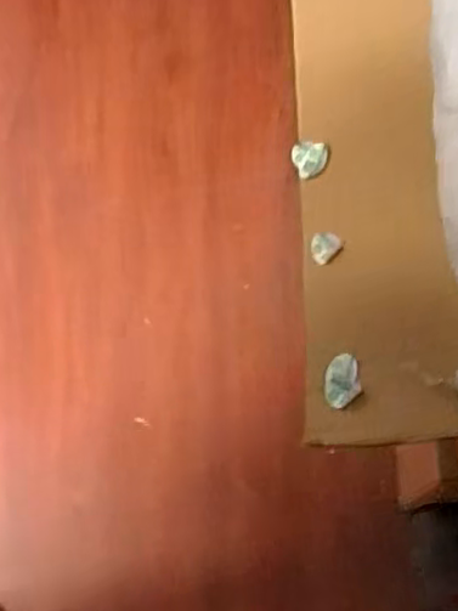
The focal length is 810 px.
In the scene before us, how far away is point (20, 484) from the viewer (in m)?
1.06

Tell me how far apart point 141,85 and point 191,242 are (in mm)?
342

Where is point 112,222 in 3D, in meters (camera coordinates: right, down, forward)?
(-0.155, -0.106, 1.140)

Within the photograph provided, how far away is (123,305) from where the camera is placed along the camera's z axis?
1.08 m

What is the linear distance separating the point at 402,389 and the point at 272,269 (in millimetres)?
613

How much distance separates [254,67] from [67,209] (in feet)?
1.08

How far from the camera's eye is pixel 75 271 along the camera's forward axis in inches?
43.82

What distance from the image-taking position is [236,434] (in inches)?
39.65

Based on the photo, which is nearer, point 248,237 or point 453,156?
point 453,156

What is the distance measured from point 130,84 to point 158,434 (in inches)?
22.64

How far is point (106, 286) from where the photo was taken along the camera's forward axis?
109.3 centimetres

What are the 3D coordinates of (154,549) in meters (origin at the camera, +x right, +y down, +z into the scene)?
(-0.096, 0.314, 1.014)

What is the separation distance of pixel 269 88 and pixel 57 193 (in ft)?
1.07

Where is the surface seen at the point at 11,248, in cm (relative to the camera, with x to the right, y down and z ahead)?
(-29.4, -7.2, 116.2)

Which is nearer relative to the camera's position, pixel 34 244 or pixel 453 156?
pixel 453 156

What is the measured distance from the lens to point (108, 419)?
1049 mm

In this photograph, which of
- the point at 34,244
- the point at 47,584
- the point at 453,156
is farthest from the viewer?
the point at 34,244

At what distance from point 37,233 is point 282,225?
34.8 centimetres

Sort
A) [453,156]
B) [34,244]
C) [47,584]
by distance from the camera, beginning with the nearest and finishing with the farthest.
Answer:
[453,156] < [47,584] < [34,244]

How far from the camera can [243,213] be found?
1.07 meters

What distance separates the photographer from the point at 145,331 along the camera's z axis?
1.07 meters

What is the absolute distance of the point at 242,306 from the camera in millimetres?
1054
